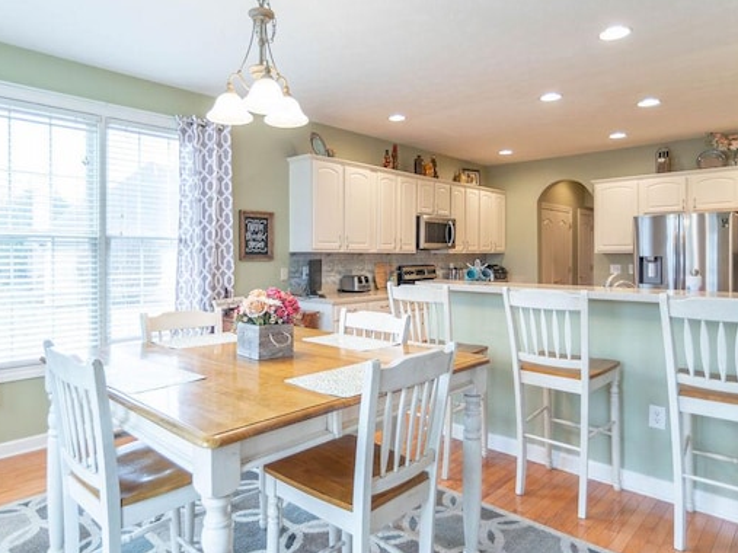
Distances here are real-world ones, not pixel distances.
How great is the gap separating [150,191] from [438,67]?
2.31 m

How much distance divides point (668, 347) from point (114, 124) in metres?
3.66

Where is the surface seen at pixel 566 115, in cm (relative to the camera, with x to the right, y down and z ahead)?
(182, -149, 481)

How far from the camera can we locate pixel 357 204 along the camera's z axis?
503 centimetres

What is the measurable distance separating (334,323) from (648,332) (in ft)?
8.12

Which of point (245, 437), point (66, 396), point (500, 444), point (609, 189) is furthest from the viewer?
point (609, 189)

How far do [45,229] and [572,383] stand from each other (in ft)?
11.0

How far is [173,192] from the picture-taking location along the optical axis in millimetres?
3898

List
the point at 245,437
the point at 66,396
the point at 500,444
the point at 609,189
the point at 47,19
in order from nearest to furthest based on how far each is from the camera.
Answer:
the point at 245,437
the point at 66,396
the point at 47,19
the point at 500,444
the point at 609,189

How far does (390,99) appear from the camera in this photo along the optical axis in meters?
4.29

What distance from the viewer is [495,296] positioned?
339 cm

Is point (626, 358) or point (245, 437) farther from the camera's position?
point (626, 358)

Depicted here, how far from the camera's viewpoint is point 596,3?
2.71 meters

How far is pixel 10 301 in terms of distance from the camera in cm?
310

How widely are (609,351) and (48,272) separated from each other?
3.55 meters

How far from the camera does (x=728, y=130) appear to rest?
5.39 m

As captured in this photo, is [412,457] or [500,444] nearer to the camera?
[412,457]

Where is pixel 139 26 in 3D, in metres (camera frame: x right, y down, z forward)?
(-1.33, -1.44, 2.87)

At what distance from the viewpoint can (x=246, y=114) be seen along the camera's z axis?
217 centimetres

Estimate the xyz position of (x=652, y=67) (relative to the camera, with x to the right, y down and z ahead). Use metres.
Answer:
(1.95, -1.44, 3.62)

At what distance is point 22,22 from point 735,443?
14.3 ft

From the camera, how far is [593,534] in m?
2.33

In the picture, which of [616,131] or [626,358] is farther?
[616,131]
